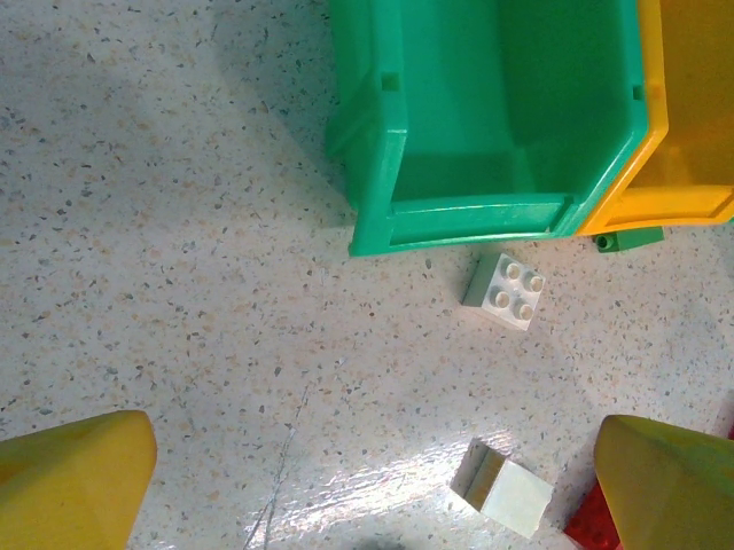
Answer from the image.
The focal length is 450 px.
**Scanning sideways across the image, starting from which edge, left or right, would the cream-white studded plastic brick seen at [506, 289] turn up later?**
left

**If a tag for the gripper must sit beside it facing the cream-white studded plastic brick seen at [506, 289], should it go on the gripper's right or left side?**
right

**If the green container seen at [490, 117] were shoved to the right across the picture, would it head toward the edge or the middle?**
the edge

**If the green container seen at [490, 117] were shoved to the left across the picture, would it head toward the edge or the middle?**
the middle

